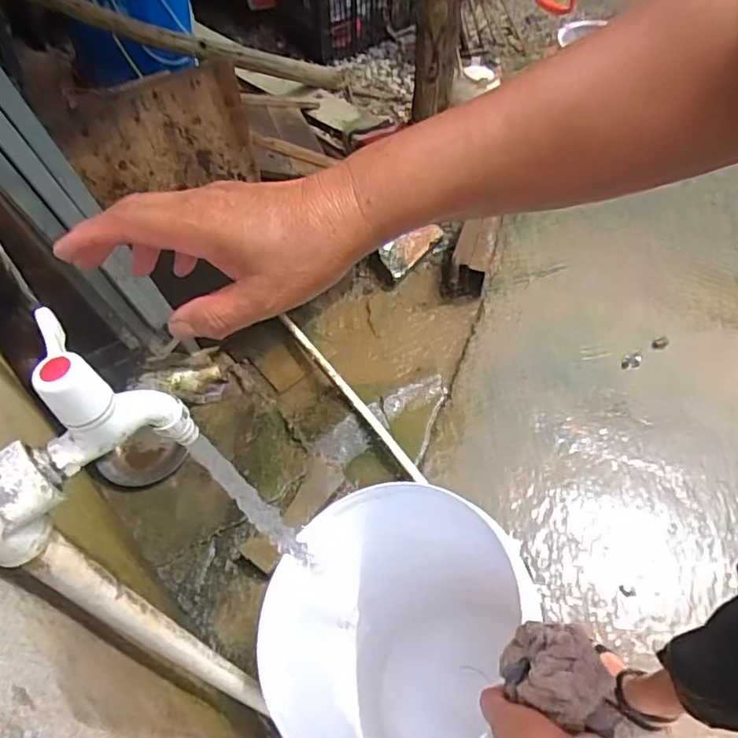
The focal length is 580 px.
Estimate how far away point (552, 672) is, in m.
0.423
